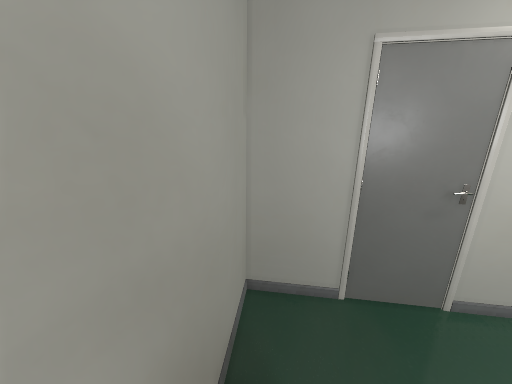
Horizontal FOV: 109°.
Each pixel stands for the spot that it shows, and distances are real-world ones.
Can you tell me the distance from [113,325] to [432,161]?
1.882 metres

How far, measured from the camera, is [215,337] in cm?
89.1

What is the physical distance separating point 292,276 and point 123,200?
1.652 m

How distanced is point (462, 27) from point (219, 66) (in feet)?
5.128

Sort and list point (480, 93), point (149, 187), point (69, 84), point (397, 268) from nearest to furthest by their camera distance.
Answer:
point (69, 84) < point (149, 187) < point (480, 93) < point (397, 268)

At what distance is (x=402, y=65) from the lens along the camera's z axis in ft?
4.019

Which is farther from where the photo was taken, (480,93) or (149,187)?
(480,93)

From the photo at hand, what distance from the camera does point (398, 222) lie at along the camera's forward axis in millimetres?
1454

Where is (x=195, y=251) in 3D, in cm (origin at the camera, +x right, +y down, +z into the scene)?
(-20.6, 20.2, 62.5)

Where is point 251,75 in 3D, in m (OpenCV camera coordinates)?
(-0.033, -0.858, 1.352)

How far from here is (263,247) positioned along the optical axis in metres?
1.651

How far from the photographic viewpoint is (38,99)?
0.205m

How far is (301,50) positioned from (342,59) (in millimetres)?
287

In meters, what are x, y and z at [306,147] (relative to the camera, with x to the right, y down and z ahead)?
(0.389, -0.343, 1.415)

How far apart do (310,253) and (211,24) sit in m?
1.614

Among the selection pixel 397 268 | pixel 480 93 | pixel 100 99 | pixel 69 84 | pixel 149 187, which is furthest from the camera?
pixel 397 268

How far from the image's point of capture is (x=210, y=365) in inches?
32.91

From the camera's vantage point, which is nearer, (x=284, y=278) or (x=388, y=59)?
(x=388, y=59)

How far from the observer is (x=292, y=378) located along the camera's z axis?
3.525 ft

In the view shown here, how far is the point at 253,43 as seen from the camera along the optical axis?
51.38 inches

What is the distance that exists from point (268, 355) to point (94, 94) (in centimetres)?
155.0

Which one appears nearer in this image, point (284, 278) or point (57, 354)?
point (57, 354)

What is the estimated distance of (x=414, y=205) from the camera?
141.1 centimetres
